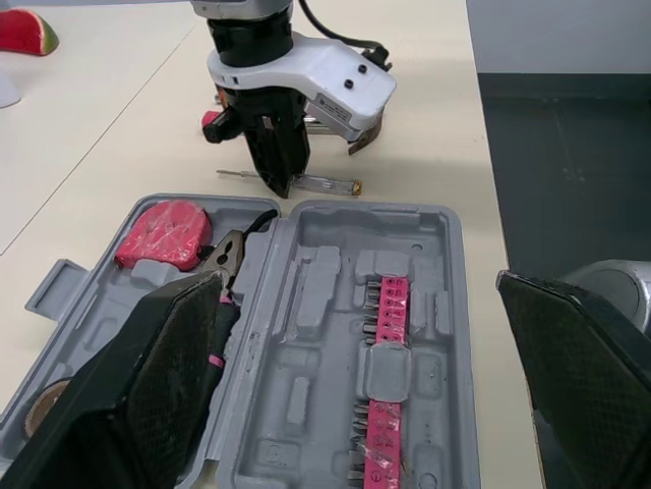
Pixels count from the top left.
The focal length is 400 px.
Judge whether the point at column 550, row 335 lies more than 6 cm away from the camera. yes
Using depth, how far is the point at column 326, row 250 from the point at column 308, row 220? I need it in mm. 33 mm
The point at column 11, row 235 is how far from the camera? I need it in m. 0.33 m
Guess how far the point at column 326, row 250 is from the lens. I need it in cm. 27 cm
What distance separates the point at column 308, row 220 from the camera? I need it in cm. 29 cm
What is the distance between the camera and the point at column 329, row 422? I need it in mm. 206 mm
